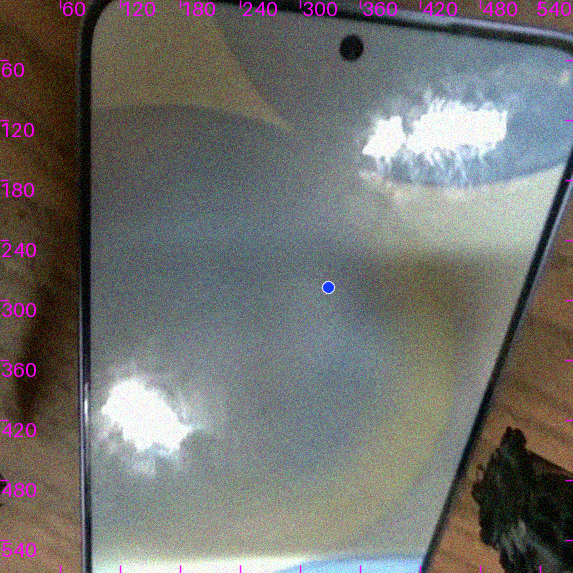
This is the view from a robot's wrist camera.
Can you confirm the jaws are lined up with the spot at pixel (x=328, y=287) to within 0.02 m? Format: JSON {"result": false}
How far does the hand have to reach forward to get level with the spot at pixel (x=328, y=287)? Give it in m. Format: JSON {"result_m": 0.010}
